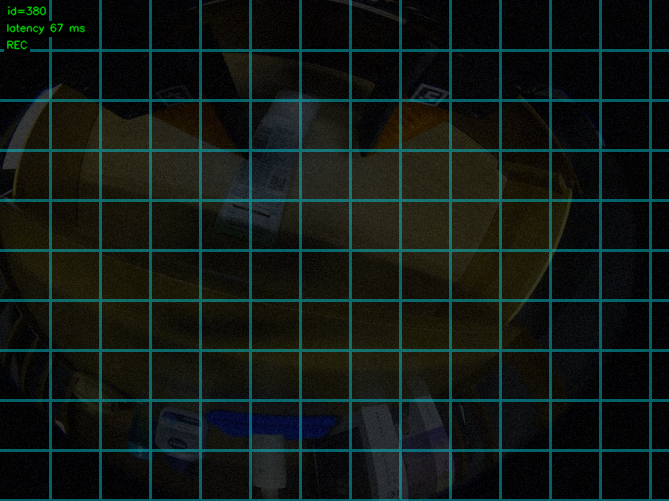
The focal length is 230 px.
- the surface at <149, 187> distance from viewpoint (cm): 15
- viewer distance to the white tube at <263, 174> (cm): 16
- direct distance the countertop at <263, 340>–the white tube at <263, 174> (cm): 14
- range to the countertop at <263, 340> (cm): 10
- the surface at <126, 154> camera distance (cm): 12
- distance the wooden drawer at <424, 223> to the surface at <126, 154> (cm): 30
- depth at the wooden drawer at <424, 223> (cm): 22
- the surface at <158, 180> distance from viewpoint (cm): 15
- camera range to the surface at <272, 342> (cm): 10
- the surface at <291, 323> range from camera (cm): 10
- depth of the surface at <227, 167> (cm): 16
